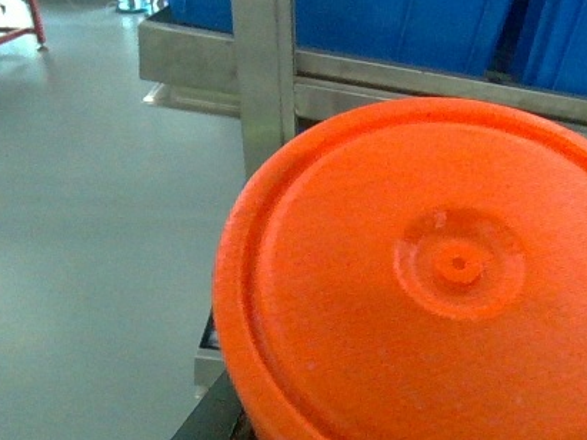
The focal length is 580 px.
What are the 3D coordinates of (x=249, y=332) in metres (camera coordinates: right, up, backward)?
(-0.005, -0.012, -0.063)

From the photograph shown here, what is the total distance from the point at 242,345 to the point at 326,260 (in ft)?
0.042

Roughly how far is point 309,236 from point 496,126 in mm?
26

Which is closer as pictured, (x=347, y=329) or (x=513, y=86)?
(x=347, y=329)

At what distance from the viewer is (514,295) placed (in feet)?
0.199

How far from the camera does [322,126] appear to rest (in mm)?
69

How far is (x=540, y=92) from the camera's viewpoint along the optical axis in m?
0.705

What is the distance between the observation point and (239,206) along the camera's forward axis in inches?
2.63

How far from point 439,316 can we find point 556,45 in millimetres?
753

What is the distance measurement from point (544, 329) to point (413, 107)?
0.030 meters

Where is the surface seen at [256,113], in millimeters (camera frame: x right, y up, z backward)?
(-43, 127, -695)

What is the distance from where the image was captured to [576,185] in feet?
0.207

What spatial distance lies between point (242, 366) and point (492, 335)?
0.027 m

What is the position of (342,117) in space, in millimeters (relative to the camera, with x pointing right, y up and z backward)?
(6, 12, -69)

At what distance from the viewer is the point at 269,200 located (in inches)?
2.60

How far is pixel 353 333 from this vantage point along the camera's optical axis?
0.202ft

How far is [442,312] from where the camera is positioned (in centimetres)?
6.1

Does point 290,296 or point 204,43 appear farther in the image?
point 204,43

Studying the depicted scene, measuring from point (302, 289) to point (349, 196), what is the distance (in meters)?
0.012

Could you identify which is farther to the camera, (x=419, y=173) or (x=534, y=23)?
(x=534, y=23)

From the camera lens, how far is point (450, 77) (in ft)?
2.319
